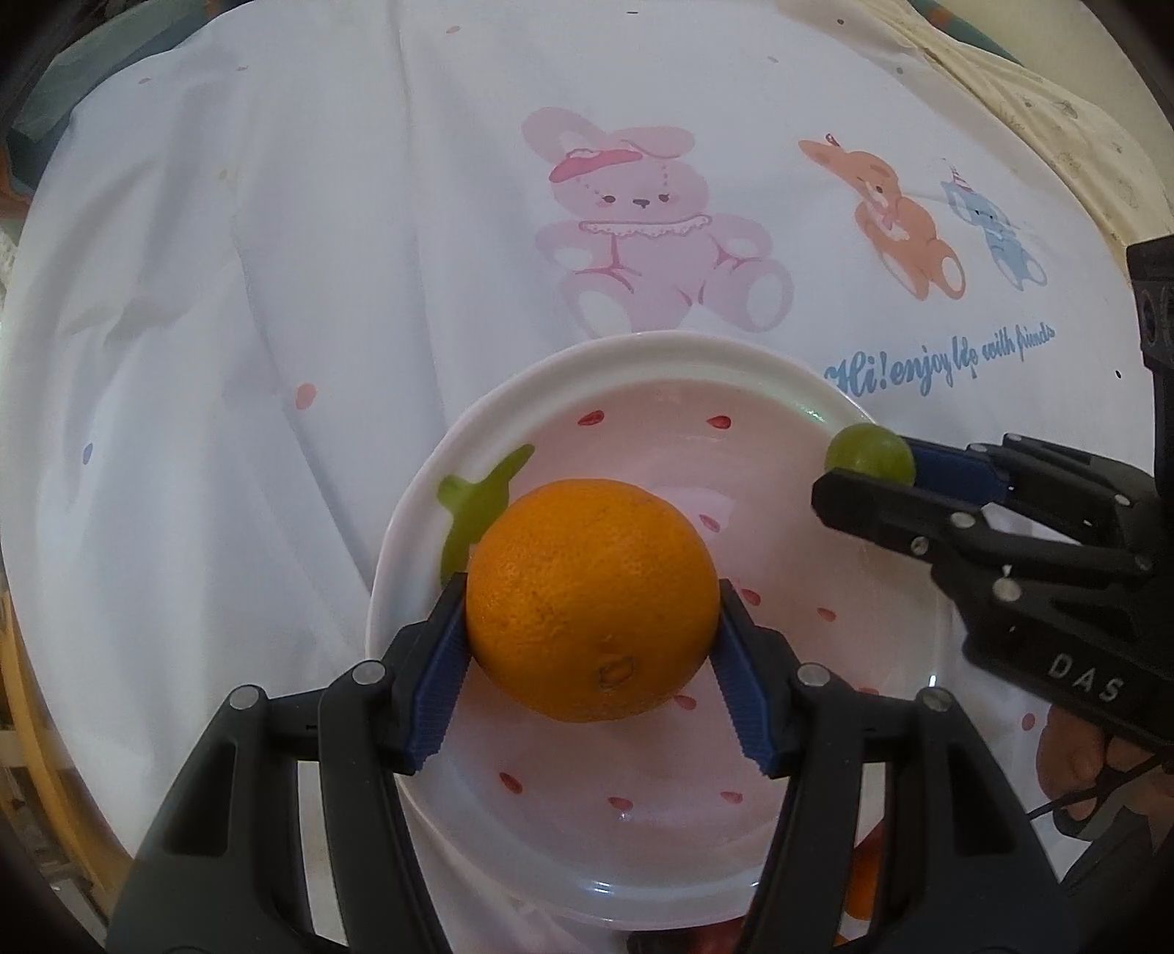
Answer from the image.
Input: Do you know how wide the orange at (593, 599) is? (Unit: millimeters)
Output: ~56 mm
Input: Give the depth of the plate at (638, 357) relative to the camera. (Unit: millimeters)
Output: ~146 mm
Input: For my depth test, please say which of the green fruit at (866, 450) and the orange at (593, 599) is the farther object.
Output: the green fruit
